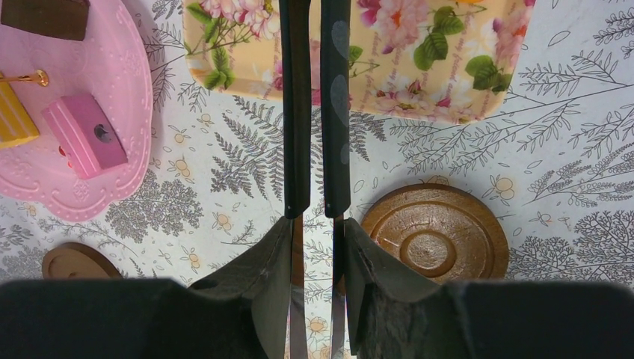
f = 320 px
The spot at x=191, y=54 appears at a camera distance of 9.0 inches.
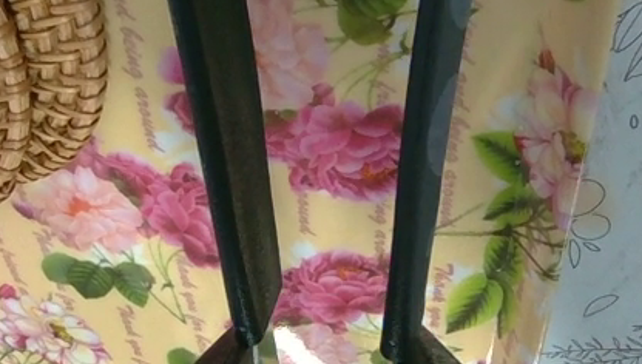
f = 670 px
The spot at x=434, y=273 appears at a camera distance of 7.3 inches.
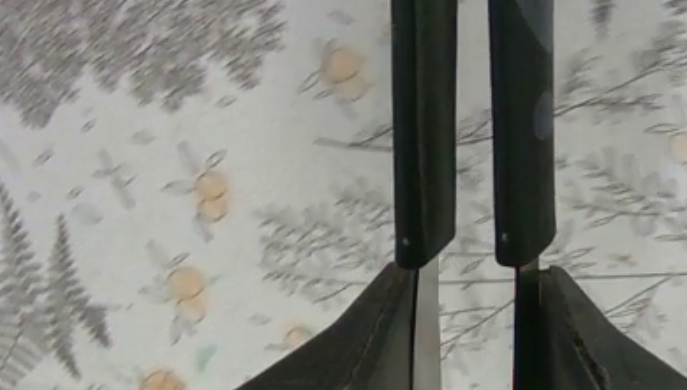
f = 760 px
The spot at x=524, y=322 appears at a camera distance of 5.1 inches.
